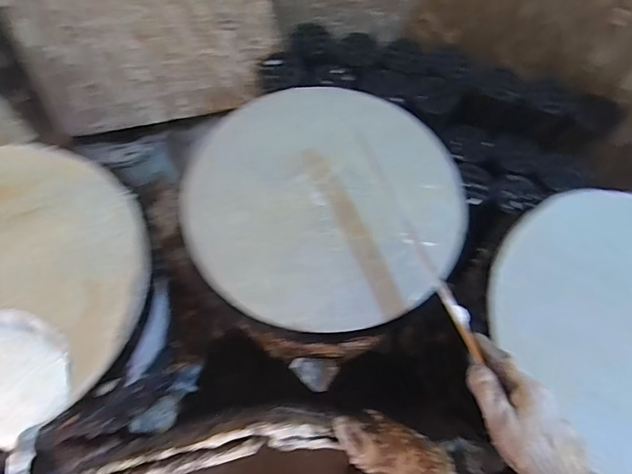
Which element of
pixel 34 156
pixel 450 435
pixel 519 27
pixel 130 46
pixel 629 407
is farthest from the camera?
pixel 519 27

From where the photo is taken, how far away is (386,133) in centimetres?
58.9

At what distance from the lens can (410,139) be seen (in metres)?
0.593

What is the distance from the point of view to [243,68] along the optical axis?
1071 millimetres

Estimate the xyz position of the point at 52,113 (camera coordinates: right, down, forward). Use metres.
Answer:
(-0.697, -0.326, 1.102)

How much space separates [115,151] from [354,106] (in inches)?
34.32

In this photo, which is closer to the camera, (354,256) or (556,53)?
(354,256)

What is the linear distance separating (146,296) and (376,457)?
14.07 inches

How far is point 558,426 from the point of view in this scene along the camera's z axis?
379 mm

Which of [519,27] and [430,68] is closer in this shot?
[430,68]

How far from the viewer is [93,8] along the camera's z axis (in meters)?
0.973

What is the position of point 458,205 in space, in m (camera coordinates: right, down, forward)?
(0.200, -0.044, 0.587)

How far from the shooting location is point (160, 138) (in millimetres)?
1186

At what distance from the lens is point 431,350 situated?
91.5 cm

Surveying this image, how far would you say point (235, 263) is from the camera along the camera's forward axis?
53.7 cm

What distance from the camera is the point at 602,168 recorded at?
1.051 m

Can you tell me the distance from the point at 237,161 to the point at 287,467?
100.9 centimetres

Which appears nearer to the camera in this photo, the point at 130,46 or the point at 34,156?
the point at 34,156

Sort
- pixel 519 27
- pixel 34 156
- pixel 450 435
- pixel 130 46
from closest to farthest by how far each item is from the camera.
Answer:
pixel 34 156 → pixel 450 435 → pixel 130 46 → pixel 519 27

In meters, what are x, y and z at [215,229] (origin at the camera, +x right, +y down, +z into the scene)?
(-0.133, -0.010, 0.554)

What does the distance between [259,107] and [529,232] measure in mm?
433

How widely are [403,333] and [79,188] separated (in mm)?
708

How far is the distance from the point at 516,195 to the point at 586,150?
0.613 feet
